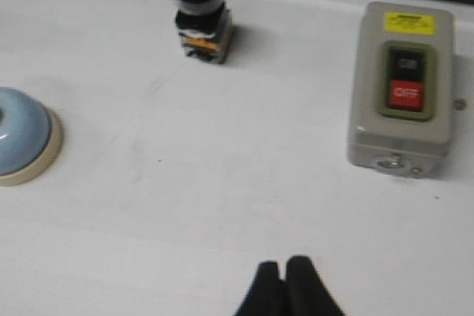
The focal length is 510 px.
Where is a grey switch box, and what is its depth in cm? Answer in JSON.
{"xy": [403, 96], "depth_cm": 30.7}
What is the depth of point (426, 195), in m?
0.338
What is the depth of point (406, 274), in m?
0.315
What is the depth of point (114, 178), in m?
0.339
